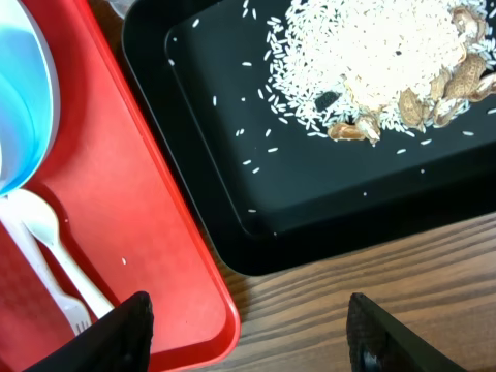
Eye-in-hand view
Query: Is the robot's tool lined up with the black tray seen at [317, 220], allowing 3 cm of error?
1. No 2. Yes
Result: 1. No
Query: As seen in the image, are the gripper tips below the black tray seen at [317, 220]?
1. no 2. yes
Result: 2. yes
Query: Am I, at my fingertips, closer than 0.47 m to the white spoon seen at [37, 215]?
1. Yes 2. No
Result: 1. Yes
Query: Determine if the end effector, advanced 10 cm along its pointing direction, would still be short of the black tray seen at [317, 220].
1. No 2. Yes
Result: 2. Yes
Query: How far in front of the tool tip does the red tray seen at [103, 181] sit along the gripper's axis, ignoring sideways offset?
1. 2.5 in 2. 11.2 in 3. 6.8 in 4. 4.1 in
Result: 3. 6.8 in
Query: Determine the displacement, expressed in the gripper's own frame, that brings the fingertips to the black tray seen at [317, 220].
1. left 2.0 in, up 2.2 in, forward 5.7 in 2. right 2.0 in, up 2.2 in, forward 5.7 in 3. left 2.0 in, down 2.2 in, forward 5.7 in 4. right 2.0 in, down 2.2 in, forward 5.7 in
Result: 4. right 2.0 in, down 2.2 in, forward 5.7 in
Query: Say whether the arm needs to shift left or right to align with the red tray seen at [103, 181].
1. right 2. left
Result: 2. left
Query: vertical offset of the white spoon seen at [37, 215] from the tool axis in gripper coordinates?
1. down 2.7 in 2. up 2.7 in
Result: 1. down 2.7 in
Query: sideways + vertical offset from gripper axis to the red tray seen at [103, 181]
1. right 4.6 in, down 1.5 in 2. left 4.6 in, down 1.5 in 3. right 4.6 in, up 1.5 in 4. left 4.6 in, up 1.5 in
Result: 2. left 4.6 in, down 1.5 in
